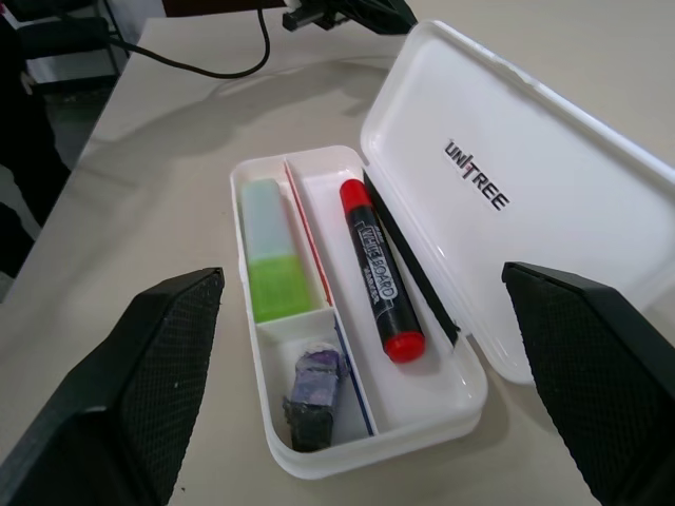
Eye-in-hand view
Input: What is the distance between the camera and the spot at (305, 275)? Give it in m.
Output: ~0.193 m
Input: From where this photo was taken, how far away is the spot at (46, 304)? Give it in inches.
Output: ~7.8 in
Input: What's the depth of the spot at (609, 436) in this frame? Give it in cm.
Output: ~6.5 cm
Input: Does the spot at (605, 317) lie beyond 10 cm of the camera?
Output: no
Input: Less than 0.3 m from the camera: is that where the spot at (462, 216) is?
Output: yes
